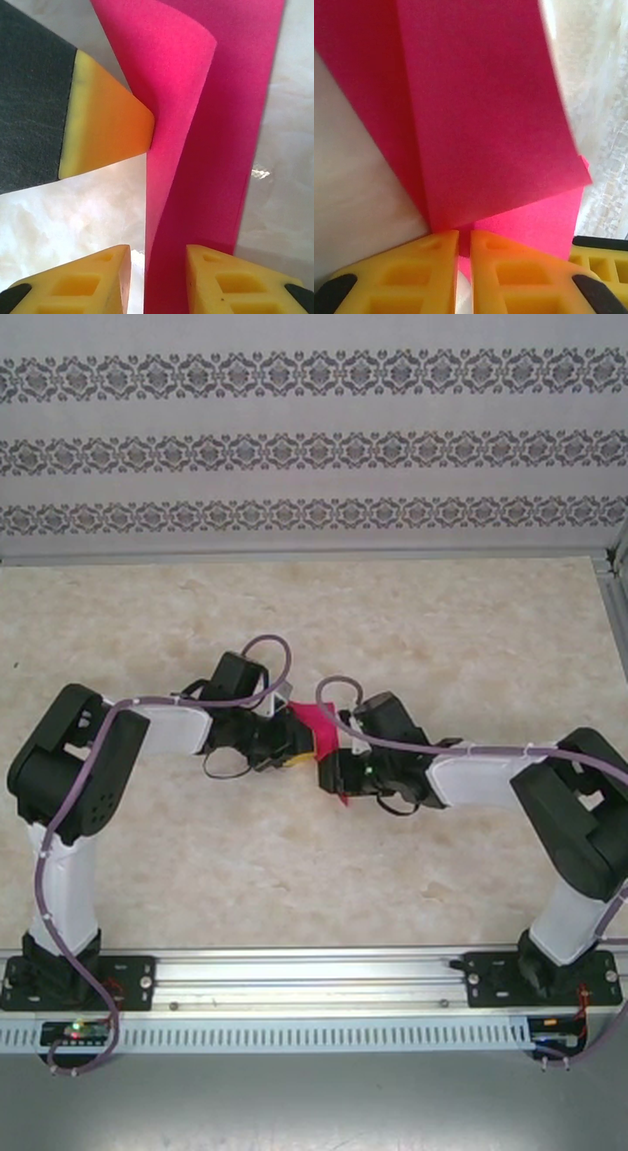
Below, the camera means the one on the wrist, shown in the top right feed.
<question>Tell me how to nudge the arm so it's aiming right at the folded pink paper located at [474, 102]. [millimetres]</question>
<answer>Right 2 millimetres, then up 46 millimetres</answer>
